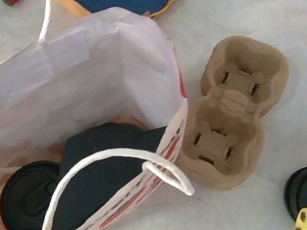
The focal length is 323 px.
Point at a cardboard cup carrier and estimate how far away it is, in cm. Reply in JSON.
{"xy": [231, 122], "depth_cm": 43.0}
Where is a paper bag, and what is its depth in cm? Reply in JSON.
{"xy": [77, 75], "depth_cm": 32.5}
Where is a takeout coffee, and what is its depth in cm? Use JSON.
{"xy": [36, 199], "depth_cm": 35.0}
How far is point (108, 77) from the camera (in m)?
0.338
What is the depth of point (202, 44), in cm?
56.5
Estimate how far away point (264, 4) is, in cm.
59.6
